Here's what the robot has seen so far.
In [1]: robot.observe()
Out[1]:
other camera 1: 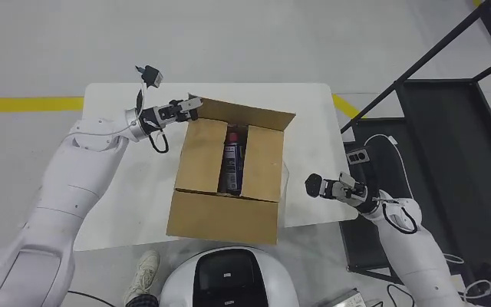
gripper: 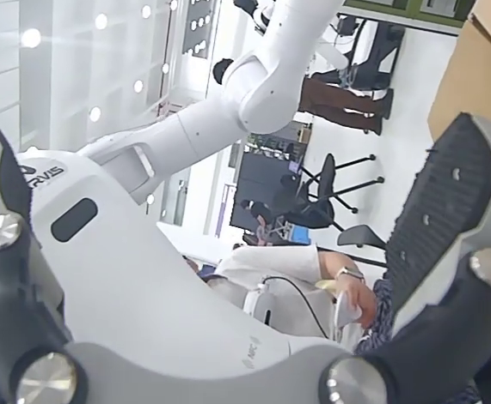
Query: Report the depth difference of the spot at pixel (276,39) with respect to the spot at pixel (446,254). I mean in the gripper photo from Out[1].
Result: Roughly 47.4 centimetres.
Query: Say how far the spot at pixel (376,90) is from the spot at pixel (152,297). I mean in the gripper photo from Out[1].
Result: Roughly 336.6 centimetres.
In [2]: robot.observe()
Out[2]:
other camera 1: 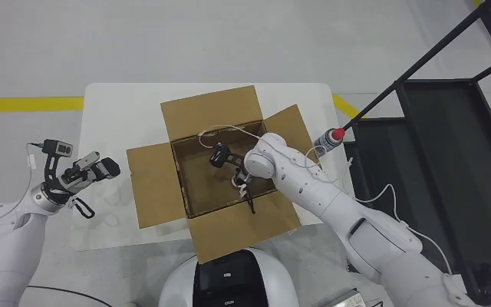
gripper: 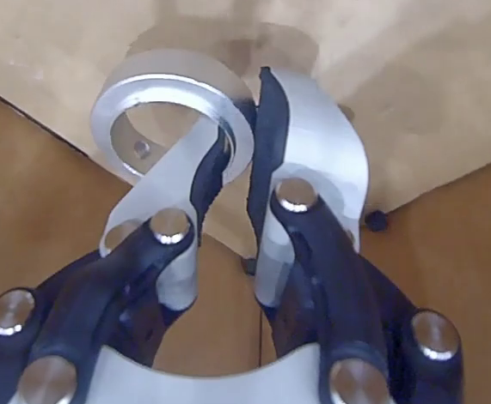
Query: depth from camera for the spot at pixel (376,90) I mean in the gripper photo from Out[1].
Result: 341.2 centimetres from the camera.
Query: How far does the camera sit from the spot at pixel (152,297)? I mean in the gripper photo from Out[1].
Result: The spot at pixel (152,297) sits about 43.3 centimetres away.
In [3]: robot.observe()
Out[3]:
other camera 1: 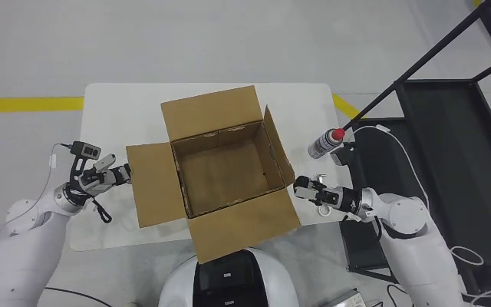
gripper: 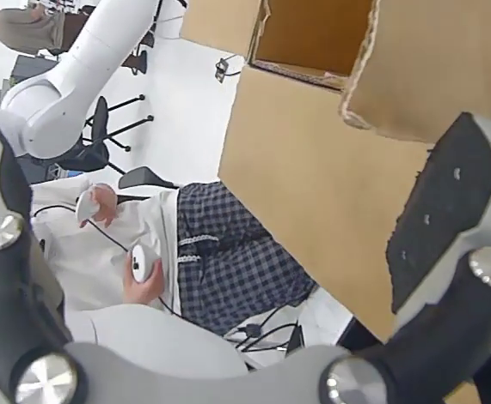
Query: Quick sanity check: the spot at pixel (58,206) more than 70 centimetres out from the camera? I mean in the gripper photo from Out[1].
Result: nope
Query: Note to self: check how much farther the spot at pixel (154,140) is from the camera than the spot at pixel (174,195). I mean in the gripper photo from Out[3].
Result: That's about 200.7 centimetres.
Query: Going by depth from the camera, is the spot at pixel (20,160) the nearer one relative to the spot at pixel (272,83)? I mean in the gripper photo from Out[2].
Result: nope
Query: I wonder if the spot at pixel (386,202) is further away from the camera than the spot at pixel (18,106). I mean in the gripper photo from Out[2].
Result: yep
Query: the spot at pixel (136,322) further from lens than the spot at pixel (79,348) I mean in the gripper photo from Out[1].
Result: yep
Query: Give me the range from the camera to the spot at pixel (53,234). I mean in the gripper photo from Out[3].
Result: About 95.2 centimetres.
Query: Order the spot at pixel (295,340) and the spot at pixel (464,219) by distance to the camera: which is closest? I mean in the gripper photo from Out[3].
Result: Closer: the spot at pixel (464,219)
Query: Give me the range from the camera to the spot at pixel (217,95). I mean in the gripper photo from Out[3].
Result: Its depth is about 219.4 centimetres.
